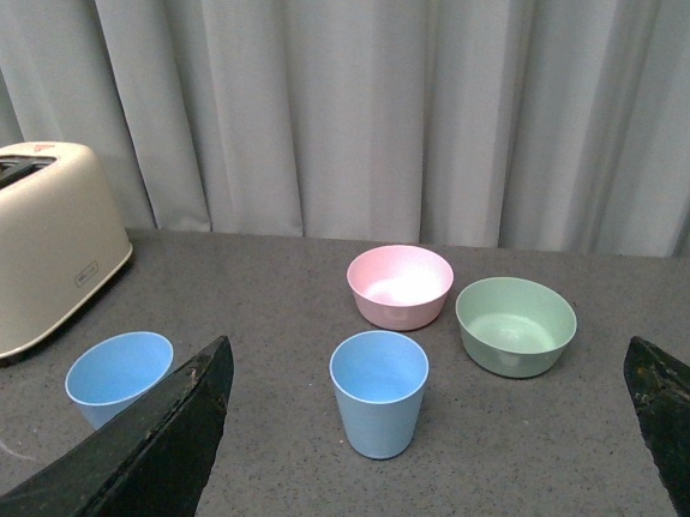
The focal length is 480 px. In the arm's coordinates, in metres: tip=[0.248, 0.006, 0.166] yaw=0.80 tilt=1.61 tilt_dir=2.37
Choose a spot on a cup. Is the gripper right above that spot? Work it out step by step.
Cup: at (377, 368)
Going straight down, the gripper lands: below the image
Gap right in the image ~ -0.018 m
Gap up in the image ~ 0.236 m
Image right, in the arm's axes = (cos(yaw), sin(yaw)) = (cos(0.80), sin(0.80)) = (0.697, 0.717)
Image up, in the arm's axes = (-sin(yaw), cos(yaw)) = (-0.717, 0.697)
Move = gap right * image right + gap up * image up = -0.018 * (0.697, 0.717) + 0.236 * (-0.717, 0.697) = (-0.182, 0.152) m
New position = tip + move = (0.248, 0.006) + (-0.182, 0.152) = (0.066, 0.158) m
Distance to move = sqrt((-0.182)**2 + 0.152**2) = 0.237 m
Lined up (within 0.02 m)? 0.237 >= 0.02, so no
